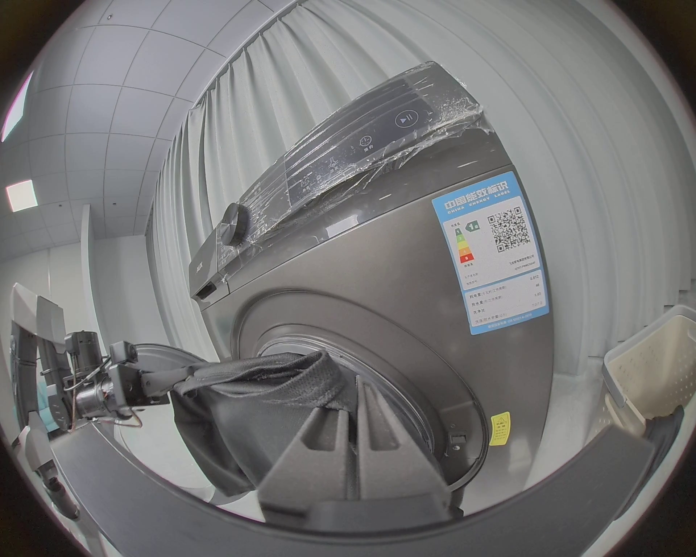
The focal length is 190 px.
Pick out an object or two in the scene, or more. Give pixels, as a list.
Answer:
- cream laundry basket [653,367]

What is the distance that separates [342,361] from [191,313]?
1.675 m

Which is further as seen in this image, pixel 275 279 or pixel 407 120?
pixel 275 279

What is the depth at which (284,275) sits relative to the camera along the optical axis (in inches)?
8.08

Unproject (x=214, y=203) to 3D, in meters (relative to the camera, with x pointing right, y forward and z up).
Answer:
(-0.908, 1.059, 0.498)

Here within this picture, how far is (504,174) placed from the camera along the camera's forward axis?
9.8 centimetres

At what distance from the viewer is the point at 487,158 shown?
0.330 ft

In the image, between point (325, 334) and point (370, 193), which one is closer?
point (370, 193)

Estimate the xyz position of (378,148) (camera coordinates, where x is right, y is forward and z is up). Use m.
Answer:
(0.023, 0.126, 0.099)

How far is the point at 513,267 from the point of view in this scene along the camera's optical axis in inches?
4.20

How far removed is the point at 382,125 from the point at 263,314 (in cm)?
27.1

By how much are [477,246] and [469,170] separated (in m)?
0.055

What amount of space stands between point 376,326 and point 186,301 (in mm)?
1783

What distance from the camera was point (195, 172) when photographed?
1072 mm

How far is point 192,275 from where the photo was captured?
0.354m

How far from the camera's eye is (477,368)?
5.14 inches

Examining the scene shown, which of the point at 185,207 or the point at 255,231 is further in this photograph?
the point at 185,207

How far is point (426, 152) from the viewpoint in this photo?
0.115 meters
